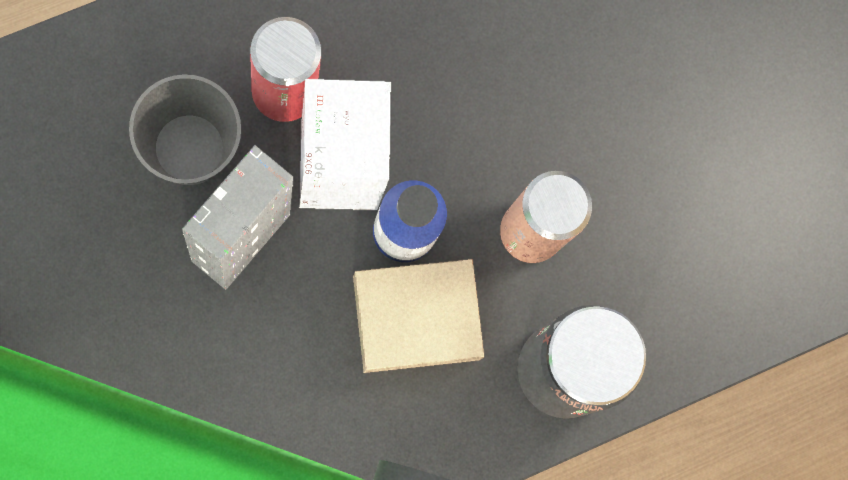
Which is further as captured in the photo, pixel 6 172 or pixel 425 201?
pixel 6 172

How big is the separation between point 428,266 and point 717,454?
0.980 m

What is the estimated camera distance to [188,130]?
1.416 metres

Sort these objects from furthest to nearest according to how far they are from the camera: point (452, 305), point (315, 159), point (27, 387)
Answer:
point (452, 305) > point (315, 159) > point (27, 387)

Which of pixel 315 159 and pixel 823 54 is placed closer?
pixel 315 159

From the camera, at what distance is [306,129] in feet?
4.224

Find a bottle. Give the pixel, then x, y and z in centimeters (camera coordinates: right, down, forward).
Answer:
(409, 221), at (-1.1, -1.4, 129.5)

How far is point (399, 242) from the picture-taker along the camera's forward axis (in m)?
1.331

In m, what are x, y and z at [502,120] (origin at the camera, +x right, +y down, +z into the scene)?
(0.065, -0.100, 1.446)

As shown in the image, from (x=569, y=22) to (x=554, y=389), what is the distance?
0.344m

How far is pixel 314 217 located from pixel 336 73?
0.123 meters

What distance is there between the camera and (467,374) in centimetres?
141.1

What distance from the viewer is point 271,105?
4.512ft

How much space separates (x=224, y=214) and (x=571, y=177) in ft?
0.866

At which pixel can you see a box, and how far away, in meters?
(239, 217), 1.240 meters

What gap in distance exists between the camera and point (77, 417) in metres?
0.862

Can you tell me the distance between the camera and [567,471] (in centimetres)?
223.3

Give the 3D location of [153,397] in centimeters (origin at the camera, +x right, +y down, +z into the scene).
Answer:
(-21.6, 12.6, 138.6)

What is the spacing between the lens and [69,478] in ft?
2.819
